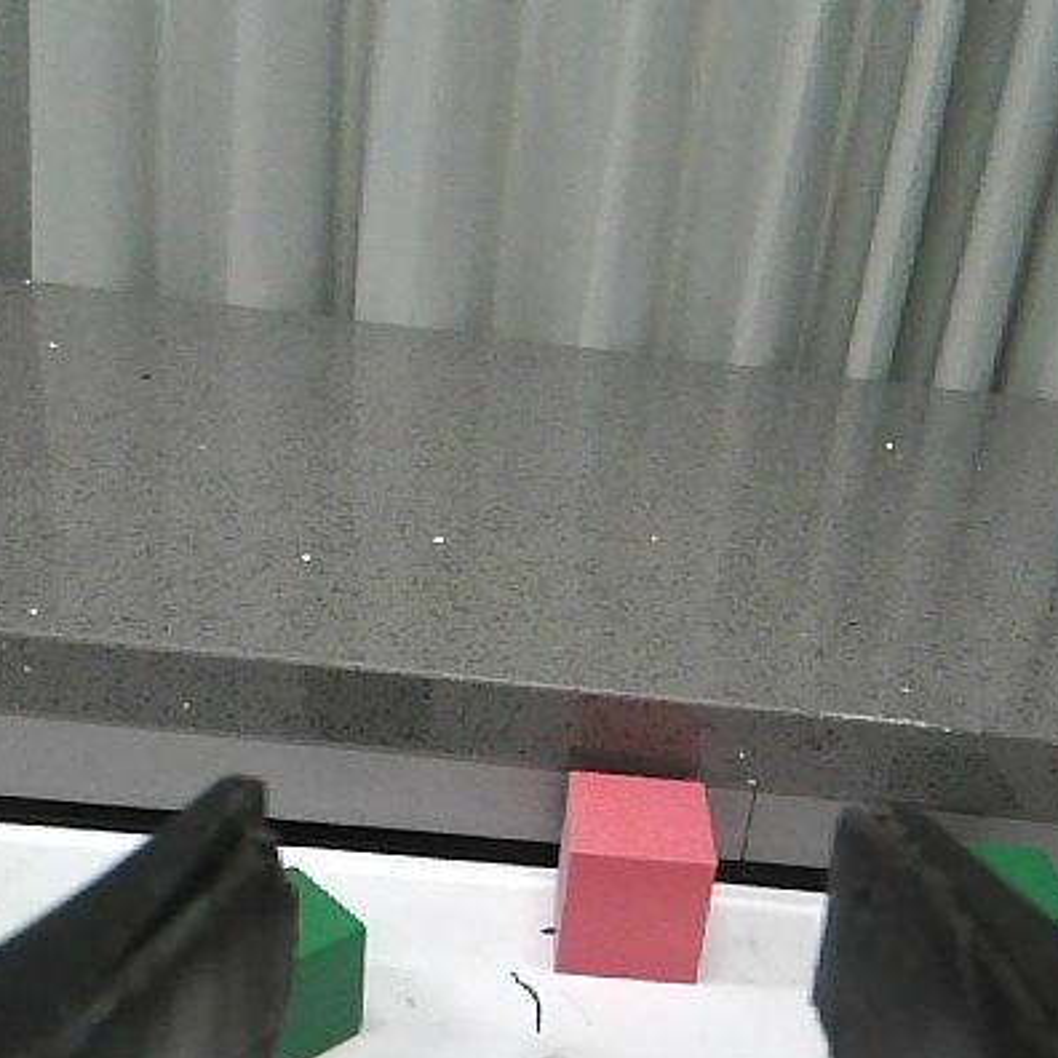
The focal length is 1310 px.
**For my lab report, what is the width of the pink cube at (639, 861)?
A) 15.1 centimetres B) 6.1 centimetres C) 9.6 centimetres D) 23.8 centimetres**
B) 6.1 centimetres

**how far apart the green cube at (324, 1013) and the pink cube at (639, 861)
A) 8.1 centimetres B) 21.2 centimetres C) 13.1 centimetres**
C) 13.1 centimetres

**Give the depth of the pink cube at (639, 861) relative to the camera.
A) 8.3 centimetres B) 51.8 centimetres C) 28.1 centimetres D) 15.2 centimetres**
B) 51.8 centimetres

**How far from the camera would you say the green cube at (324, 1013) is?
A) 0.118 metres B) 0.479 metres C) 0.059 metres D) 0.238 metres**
B) 0.479 metres

